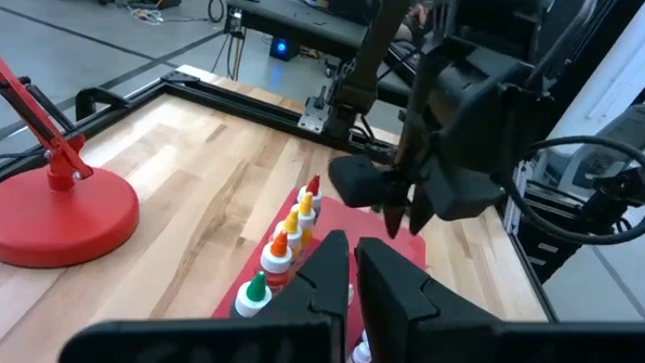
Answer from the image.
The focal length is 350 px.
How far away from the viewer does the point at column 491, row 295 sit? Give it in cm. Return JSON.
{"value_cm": 50.0}
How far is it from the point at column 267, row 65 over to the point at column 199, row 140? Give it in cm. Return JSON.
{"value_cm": 310.2}
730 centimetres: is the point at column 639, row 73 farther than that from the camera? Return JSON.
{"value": false}
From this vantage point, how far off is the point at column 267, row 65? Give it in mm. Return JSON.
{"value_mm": 3500}
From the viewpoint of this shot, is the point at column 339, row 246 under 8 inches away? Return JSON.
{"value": true}
